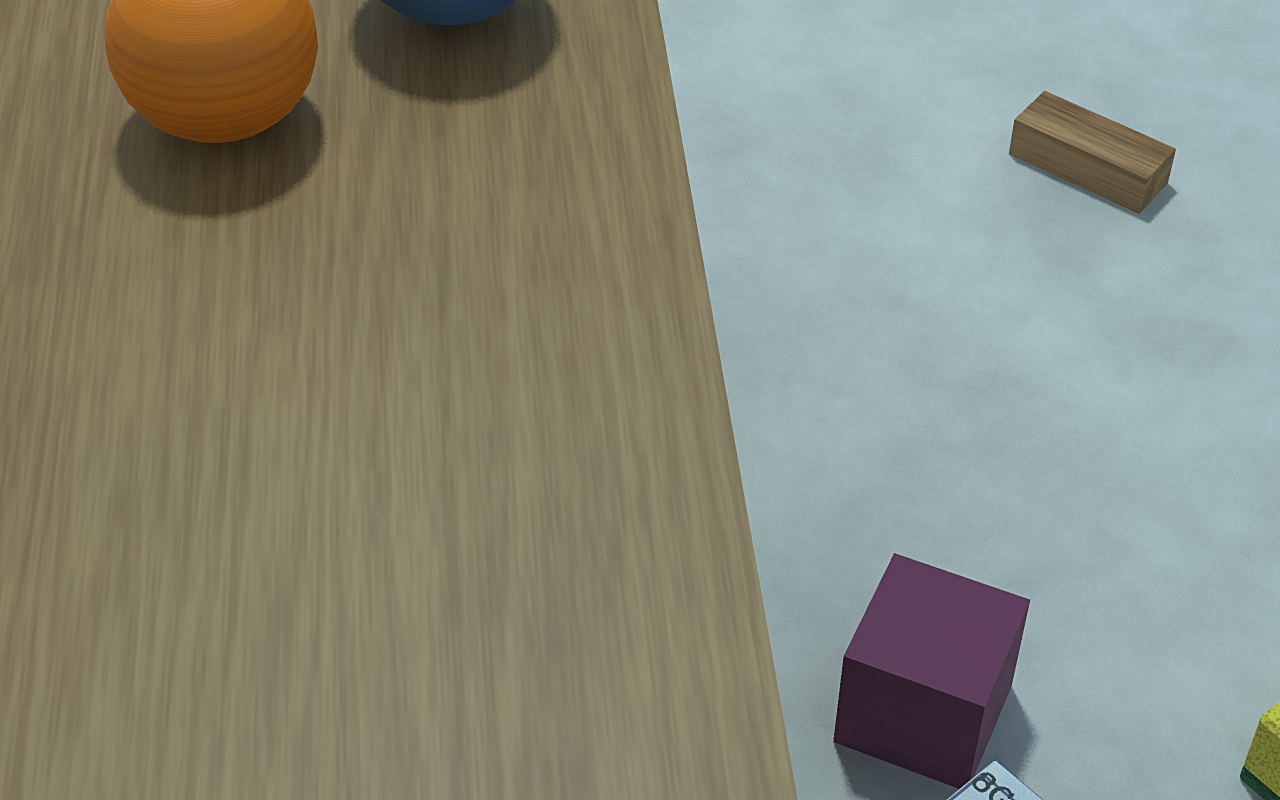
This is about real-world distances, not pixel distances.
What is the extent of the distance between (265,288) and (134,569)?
10.3 cm

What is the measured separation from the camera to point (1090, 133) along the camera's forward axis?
3.105 ft

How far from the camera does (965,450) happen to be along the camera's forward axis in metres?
0.842

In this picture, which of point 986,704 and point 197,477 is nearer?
point 197,477

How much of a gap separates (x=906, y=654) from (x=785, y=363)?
192mm

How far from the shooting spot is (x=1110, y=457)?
84.0 cm

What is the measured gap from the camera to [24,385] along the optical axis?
22.74 inches

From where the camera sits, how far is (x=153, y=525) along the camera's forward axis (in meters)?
0.544

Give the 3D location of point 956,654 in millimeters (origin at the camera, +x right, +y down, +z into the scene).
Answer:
(104, 84, 712)

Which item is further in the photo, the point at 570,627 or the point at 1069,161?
the point at 1069,161

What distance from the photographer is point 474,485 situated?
554 millimetres

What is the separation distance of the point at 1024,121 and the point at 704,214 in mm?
148

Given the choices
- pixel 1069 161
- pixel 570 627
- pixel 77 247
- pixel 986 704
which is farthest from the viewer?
pixel 1069 161

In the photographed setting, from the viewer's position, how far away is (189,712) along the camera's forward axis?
1.654 ft

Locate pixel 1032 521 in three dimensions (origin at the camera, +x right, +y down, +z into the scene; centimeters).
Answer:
(14.8, 4.6, 81.7)

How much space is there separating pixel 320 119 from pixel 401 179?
39 millimetres

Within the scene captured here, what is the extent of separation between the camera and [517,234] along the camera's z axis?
62.1 cm
